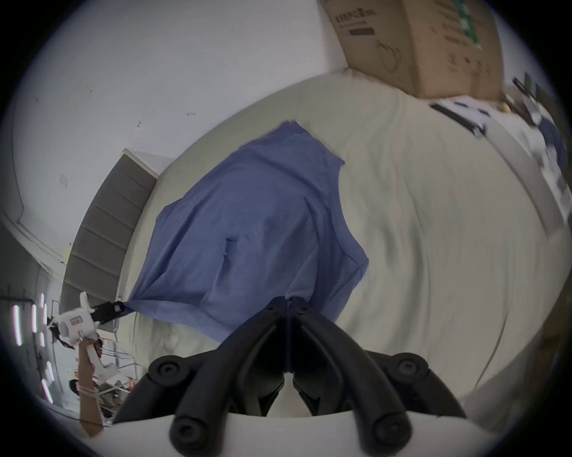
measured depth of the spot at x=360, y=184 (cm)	24.1
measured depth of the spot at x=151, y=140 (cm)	82.1
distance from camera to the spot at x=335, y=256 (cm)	20.5
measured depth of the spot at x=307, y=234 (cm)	24.1
